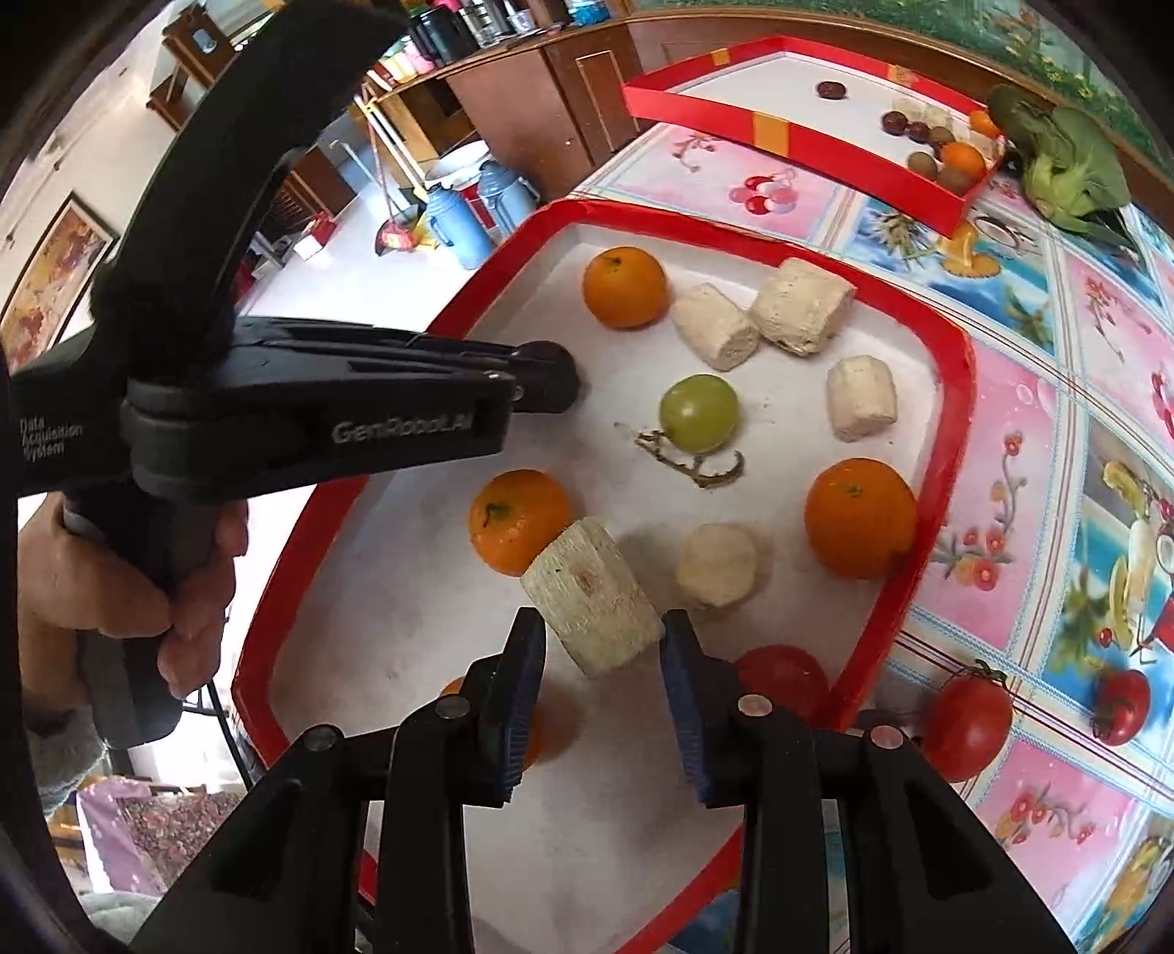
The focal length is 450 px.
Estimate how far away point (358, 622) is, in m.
0.175
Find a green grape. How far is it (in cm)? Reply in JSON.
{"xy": [699, 412], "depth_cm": 14.0}
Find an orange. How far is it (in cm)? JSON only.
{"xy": [518, 522], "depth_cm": 13.7}
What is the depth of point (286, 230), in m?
2.579
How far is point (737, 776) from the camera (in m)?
0.066
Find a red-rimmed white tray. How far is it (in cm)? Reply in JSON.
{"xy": [947, 456], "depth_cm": 11.5}
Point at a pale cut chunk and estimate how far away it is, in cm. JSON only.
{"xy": [595, 606], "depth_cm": 10.7}
